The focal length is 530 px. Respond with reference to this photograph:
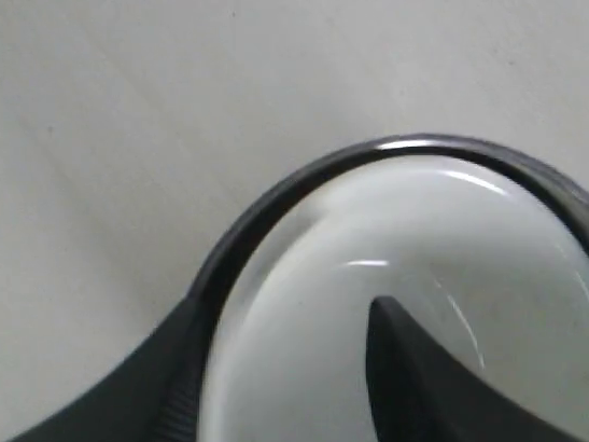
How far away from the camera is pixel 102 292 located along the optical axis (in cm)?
19.9

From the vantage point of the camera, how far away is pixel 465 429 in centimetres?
7.0

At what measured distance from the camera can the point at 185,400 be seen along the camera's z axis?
0.305 feet

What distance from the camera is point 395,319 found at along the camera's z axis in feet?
0.34

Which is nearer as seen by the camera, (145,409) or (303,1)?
(145,409)

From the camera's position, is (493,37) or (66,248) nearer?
(66,248)

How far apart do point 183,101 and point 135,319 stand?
86 millimetres

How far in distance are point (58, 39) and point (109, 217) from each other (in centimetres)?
7.4

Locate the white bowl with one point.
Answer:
(436, 270)

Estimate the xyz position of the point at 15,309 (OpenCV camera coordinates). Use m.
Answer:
(-0.100, 0.032, 0.195)

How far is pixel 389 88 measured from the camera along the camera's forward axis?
0.738ft

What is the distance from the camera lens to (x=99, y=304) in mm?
199

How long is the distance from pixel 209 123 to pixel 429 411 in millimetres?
159

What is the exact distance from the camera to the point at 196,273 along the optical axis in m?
0.20

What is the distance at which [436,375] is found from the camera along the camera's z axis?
0.278 ft

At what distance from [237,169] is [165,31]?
64 mm

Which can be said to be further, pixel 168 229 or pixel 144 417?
pixel 168 229

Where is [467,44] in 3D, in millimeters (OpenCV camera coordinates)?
(77, -78, 232)
